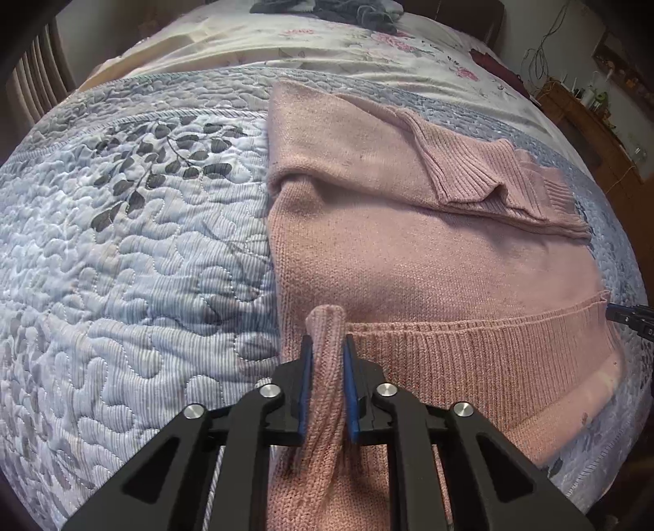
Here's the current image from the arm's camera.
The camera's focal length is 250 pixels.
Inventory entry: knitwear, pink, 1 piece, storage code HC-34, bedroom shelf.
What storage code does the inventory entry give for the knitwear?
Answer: The storage code given is HC-34.
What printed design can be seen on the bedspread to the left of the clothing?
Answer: It has a design of dark grey leaves on branching stems.
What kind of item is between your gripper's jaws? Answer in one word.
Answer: Sweater
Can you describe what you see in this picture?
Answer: A black two-jaw gripper reaches toward a pink knit sweater lying partly folded on a bed with a blue-grey quilted cover, with wooden furniture in the background.
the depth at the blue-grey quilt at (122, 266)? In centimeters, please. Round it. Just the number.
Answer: 12
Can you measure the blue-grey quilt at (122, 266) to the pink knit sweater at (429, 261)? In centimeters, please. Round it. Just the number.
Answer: 21
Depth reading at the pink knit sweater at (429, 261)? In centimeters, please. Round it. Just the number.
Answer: 17
